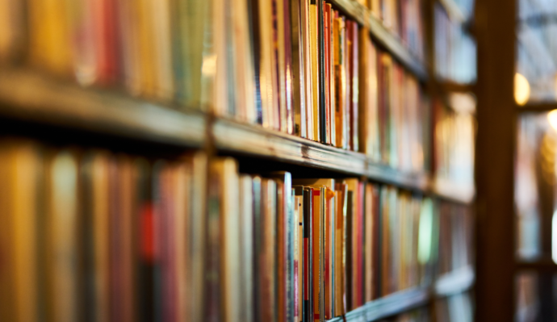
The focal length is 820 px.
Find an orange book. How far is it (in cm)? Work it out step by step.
Position in the image: (340, 248)
Edges: (338, 315), (340, 183)
Span in pixels = sqrt((340 - 338)^2 + (315 - 183)^2) = 132 px
Physical span: about 20.4 cm
Distance from the camera = focal length * physical span / span in pixels = 820 * 20.4 / 132 = 126.7 cm
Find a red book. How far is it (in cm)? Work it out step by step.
Position in the image: (353, 85)
Edges: (353, 21), (353, 150)
Span in pixels = 150 - 21 = 129 px
Physical span: about 21.2 cm
Distance from the camera = focal length * physical span / span in pixels = 820 * 21.2 / 129 = 134.8 cm
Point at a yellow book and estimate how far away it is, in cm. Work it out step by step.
Position in the image: (314, 69)
Edges: (312, 4), (317, 141)
Span in pixels = sqrt((317 - 312)^2 + (141 - 4)^2) = 137 px
Physical span: about 19.9 cm
Distance from the camera = focal length * physical span / span in pixels = 820 * 19.9 / 137 = 119.1 cm
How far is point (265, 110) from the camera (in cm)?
104.7
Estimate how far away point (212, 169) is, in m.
0.938
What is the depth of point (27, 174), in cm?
77.8
